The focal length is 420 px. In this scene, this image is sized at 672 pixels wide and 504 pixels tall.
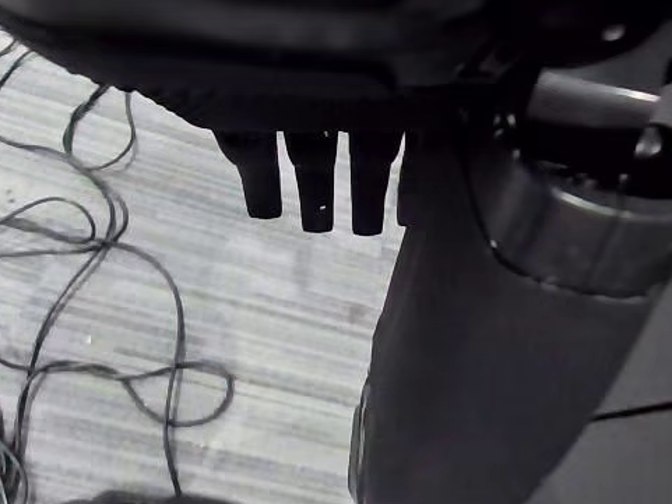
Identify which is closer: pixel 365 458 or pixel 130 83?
pixel 130 83

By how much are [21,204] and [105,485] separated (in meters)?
0.442

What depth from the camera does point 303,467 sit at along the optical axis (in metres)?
0.609

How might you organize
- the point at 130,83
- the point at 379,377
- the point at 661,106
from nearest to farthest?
the point at 130,83
the point at 379,377
the point at 661,106

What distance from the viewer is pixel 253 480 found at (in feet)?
1.950

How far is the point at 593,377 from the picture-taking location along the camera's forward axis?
0.232 feet

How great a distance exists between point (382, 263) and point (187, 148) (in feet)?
1.341

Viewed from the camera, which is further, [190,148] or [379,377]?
[190,148]

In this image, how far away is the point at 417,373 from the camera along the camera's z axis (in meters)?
0.085

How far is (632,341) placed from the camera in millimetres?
67

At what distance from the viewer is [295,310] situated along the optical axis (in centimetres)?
70.3

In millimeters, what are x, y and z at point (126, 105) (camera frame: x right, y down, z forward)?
(-380, -267, 829)

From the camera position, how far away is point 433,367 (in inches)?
3.18

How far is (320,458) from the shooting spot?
0.616 meters

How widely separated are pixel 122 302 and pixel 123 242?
0.328 ft

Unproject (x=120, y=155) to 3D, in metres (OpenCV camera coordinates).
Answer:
(-0.367, -0.165, 0.780)

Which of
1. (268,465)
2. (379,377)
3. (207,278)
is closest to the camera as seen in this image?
(379,377)

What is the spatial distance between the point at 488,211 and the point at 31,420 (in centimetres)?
71.5

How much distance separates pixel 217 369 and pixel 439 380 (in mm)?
619

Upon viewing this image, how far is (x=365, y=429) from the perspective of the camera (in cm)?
11.9

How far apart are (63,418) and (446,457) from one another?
2.174 feet

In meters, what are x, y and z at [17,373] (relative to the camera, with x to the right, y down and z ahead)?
(-0.425, 0.164, 0.618)

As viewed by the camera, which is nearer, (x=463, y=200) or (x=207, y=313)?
(x=463, y=200)
